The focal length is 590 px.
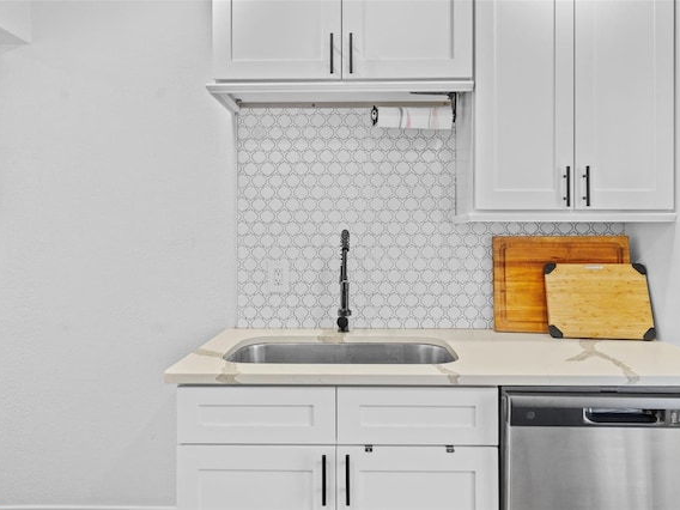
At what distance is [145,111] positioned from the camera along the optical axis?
245 cm

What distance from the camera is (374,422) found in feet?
5.69

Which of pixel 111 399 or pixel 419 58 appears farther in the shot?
pixel 111 399

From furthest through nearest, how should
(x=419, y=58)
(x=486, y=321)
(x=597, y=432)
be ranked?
1. (x=486, y=321)
2. (x=419, y=58)
3. (x=597, y=432)

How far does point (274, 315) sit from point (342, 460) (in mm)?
869

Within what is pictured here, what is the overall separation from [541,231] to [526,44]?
0.76 meters

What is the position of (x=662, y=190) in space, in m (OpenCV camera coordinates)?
(1.11, -0.22, 2.01)

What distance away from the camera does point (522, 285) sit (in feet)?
7.75

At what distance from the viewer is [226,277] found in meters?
2.45

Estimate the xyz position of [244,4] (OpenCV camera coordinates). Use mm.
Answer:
(-330, -870, 2054)

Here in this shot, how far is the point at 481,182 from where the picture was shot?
2041 millimetres

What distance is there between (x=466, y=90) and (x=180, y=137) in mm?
1171

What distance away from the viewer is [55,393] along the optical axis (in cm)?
248

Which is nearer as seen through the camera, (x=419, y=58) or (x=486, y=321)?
(x=419, y=58)

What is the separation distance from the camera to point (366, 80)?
6.77 ft

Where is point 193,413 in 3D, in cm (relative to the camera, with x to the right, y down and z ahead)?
(-43, 46, 173)

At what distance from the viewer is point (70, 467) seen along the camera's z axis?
2482 mm

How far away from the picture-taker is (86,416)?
8.13ft

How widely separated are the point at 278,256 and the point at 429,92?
2.93ft

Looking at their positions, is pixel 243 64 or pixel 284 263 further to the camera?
pixel 284 263

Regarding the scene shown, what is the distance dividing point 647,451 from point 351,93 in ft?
5.06

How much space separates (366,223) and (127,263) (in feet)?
3.30

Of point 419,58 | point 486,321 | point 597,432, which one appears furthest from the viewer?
point 486,321
